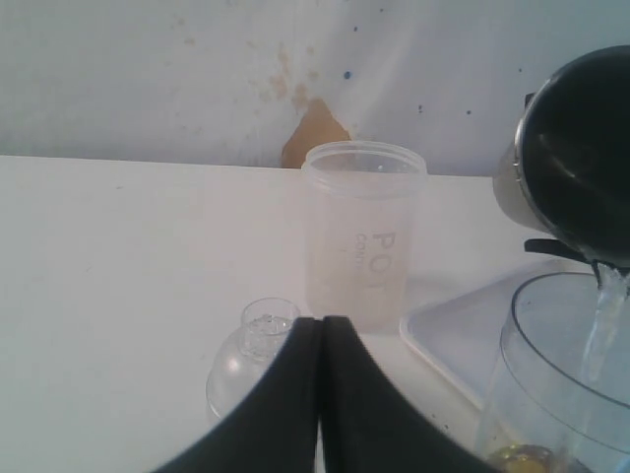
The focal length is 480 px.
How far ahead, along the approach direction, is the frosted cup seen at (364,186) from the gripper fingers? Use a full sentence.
The gripper's remaining advance to be level with the frosted cup seen at (364,186) is 0.233 m.
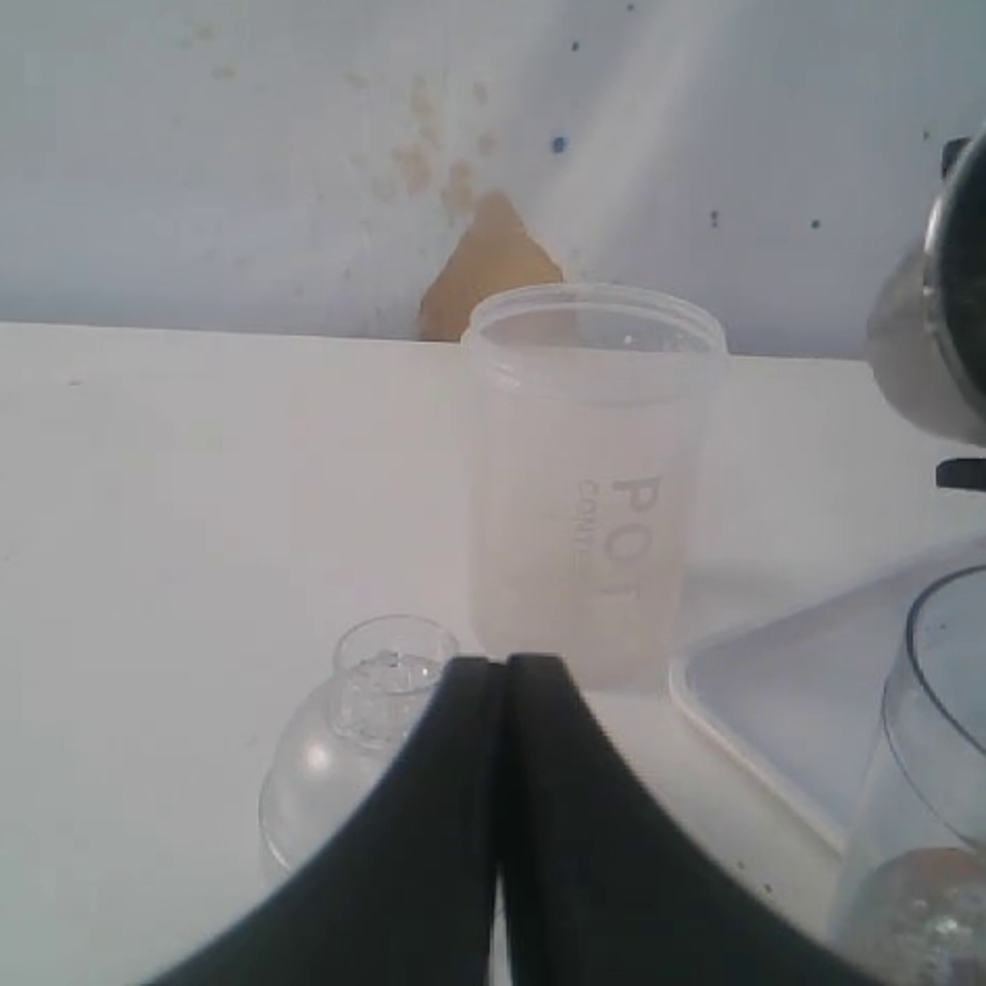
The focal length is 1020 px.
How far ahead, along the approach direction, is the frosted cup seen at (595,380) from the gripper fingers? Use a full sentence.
The gripper's remaining advance to be level with the frosted cup seen at (595,380) is 0.233 m.
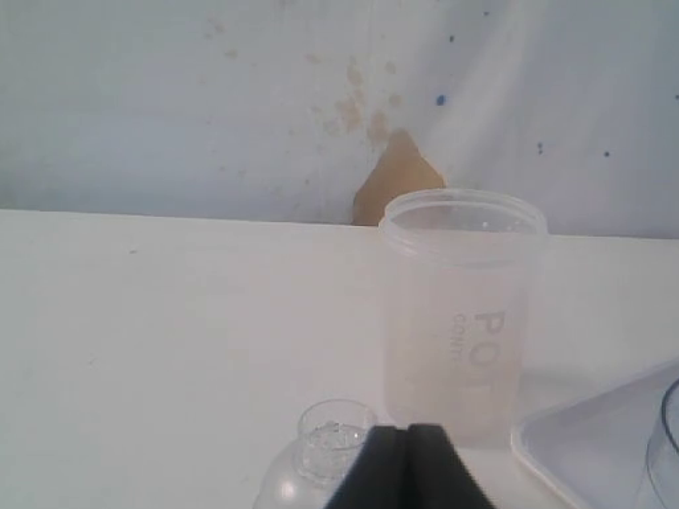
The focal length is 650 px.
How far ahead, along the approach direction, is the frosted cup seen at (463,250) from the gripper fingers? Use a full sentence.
The gripper's remaining advance to be level with the frosted cup seen at (463,250) is 0.232 m.
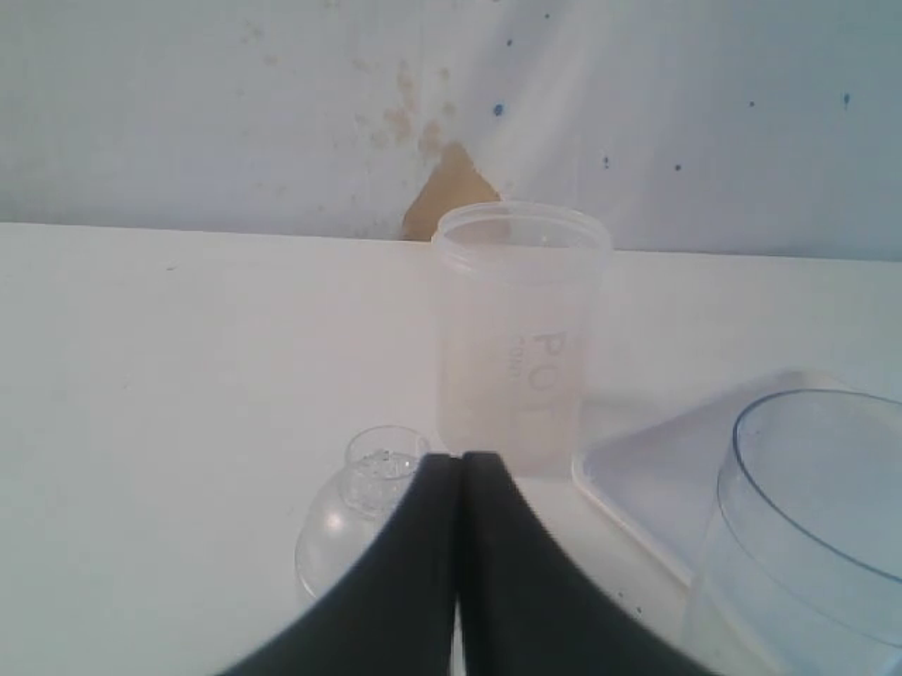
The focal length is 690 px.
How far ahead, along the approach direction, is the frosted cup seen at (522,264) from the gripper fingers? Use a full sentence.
The gripper's remaining advance to be level with the frosted cup seen at (522,264) is 0.235 m.
